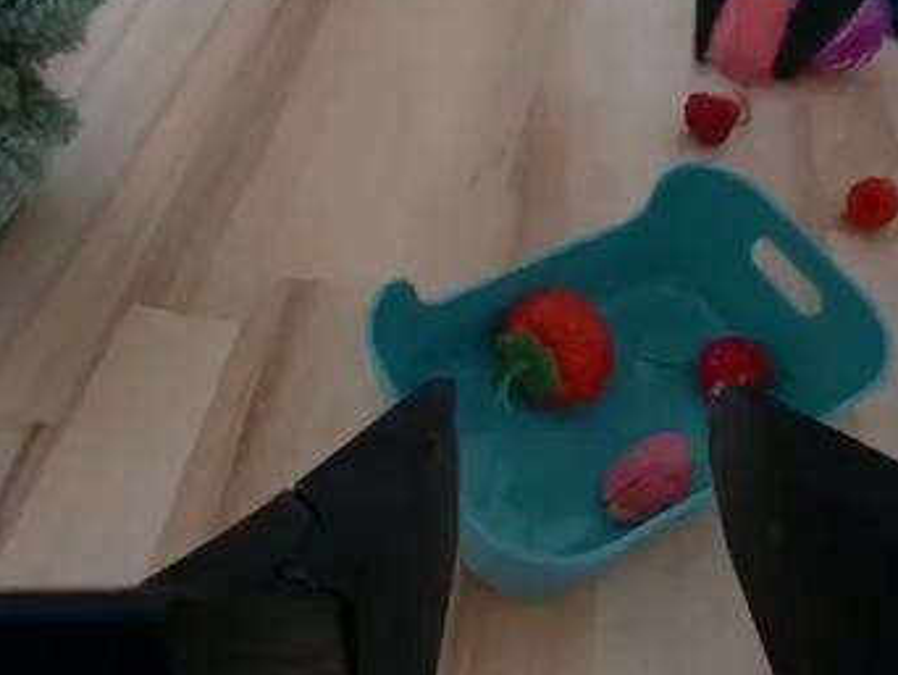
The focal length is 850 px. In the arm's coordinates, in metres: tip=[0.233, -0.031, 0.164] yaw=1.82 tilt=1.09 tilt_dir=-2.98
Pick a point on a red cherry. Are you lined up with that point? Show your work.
Red cherry: at (878, 195)
Going straight down, the gripper lands: below the image
Offset right in the image ≈ 0.176 m
Offset up in the image ≈ 0.221 m
Image right, in the arm's axes = (cos(yaw), sin(yaw)) = (cos(1.82), sin(1.82)) = (-0.247, 0.969)
Image up, in the arm's axes = (-sin(yaw), cos(yaw)) = (-0.969, -0.247)
Move = offset right · image right + offset up · image up = 0.176 · (-0.247, 0.969) + 0.221 · (-0.969, -0.247) = (-0.258, 0.116) m
New position = tip + move = (0.233, -0.031) + (-0.258, 0.116) = (-0.025, 0.085) m
Distance to move = √((-0.258)² + 0.116²) = 0.283 m
Lined up (within 0.02 m)? 0.283 ≥ 0.02, so no
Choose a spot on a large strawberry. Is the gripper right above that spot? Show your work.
Large strawberry: at (557, 337)
Going straight down, the gripper lands: below the image
Offset right in the image ≈ 0.026 m
Offset up in the image ≈ 0.117 m
Image right, in the arm's axes = (cos(yaw), sin(yaw)) = (cos(1.82), sin(1.82)) = (-0.247, 0.969)
Image up, in the arm's axes = (-sin(yaw), cos(yaw)) = (-0.969, -0.247)
Move = offset right · image right + offset up · image up = 0.026 · (-0.247, 0.969) + 0.117 · (-0.969, -0.247) = (-0.120, -0.004) m
New position = tip + move = (0.233, -0.031) + (-0.120, -0.004) = (0.113, -0.035) m
Distance to move = √((-0.120)² + (-0.004)²) = 0.120 m
Lined up (within 0.02 m)? 0.120 ≥ 0.02, so no
